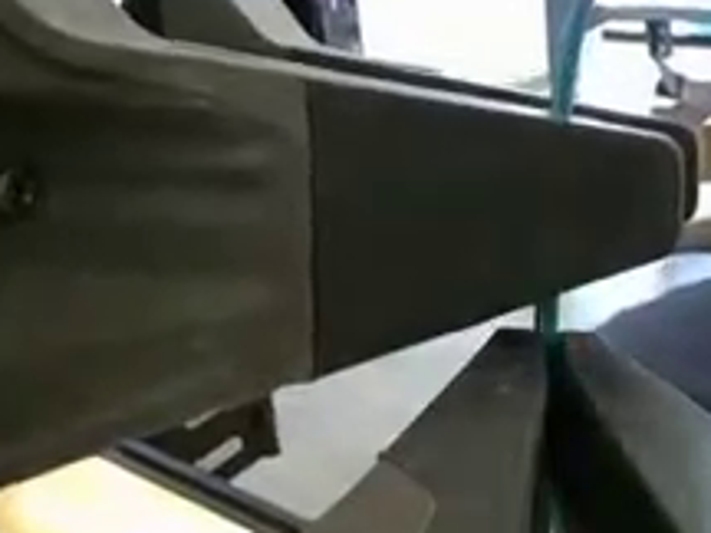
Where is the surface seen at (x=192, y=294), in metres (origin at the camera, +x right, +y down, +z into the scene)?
(-0.016, 0.003, 0.110)

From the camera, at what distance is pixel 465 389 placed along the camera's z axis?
0.289ft

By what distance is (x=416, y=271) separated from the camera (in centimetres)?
11.1

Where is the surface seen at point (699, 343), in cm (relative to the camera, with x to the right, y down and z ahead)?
(22.6, 5.0, 68.7)

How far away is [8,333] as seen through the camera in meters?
0.11

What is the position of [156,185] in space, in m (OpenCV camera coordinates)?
(-0.020, -0.008, 0.108)

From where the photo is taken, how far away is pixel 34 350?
0.11 m

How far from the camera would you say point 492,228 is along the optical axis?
0.367ft

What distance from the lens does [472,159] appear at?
111mm

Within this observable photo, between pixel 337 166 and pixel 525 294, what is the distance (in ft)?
0.08

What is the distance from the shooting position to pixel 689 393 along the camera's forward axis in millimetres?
665

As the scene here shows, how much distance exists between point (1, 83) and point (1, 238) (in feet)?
0.05

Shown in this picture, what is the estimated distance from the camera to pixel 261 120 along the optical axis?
0.11 meters

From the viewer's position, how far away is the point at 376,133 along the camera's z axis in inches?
4.30

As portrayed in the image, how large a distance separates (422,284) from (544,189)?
1.7 cm
